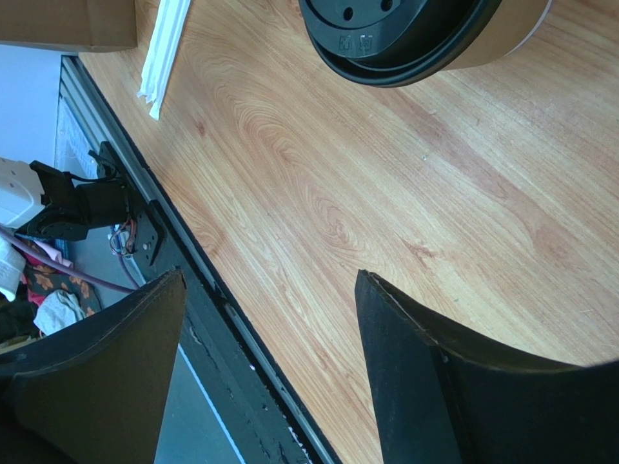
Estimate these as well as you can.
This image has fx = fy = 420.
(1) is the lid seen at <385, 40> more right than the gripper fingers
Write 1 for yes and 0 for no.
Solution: 1
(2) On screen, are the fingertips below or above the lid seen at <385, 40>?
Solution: below
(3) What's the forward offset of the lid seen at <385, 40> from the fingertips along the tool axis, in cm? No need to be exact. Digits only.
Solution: 6
